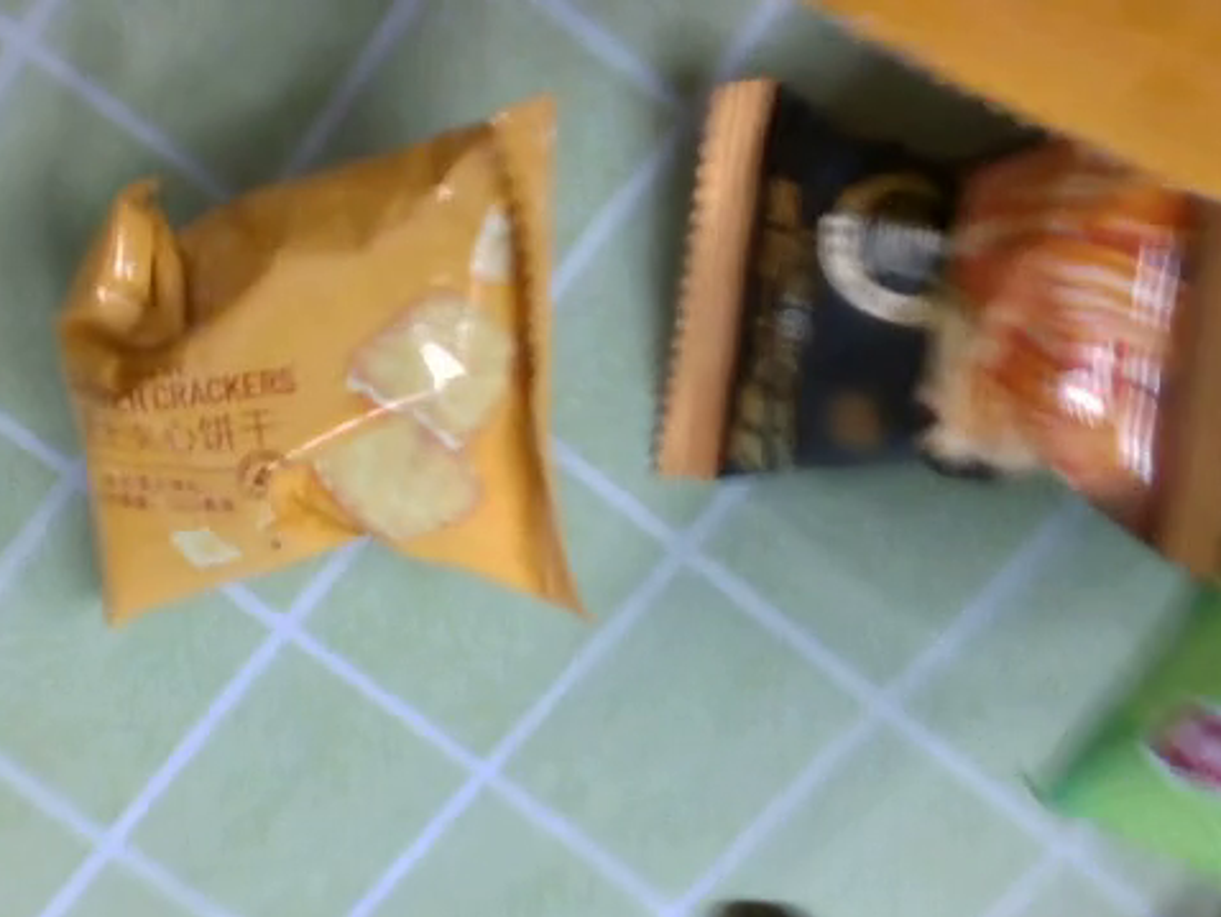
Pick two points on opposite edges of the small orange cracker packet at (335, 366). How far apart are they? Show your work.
True size ~ 6.8 cm
Edges: (69, 381), (548, 355)
Apparent size = sqrt((548 - 69)**2 + (381 - 355)**2) = 480 px
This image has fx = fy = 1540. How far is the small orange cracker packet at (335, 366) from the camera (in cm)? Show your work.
Distance = focal length * true size / apparent size = 1540 * 6.8 / 480 = 21.8 cm
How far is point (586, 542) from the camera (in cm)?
23.8
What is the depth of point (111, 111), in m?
0.225
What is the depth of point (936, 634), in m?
0.240
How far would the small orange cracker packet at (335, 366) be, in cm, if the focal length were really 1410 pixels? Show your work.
Distance = focal length * true size / apparent size = 1410 * 6.8 / 480 = 20.0 cm
